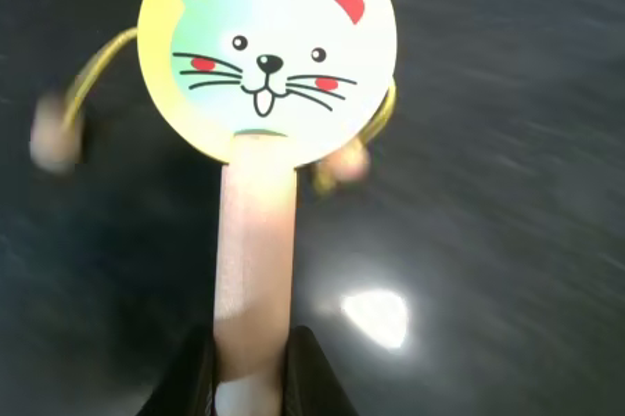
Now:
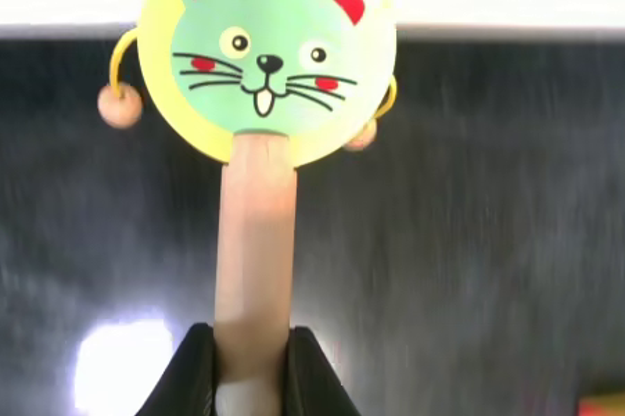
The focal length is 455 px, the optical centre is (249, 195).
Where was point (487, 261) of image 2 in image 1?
out of view
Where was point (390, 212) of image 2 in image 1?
out of view
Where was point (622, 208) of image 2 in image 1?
out of view
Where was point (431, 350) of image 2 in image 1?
out of view
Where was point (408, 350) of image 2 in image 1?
out of view
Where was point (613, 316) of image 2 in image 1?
out of view
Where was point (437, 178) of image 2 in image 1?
out of view
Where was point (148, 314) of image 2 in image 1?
out of view
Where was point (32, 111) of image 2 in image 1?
out of view
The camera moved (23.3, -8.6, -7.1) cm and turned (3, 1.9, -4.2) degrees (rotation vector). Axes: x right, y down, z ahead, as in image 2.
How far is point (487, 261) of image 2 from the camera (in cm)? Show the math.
Same point in image 1: out of view, so can't triangulate
Estimated depth ≈ 24.4 cm
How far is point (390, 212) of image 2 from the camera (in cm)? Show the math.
Same point in image 1: out of view, so can't triangulate
Estimated depth ≈ 23.7 cm
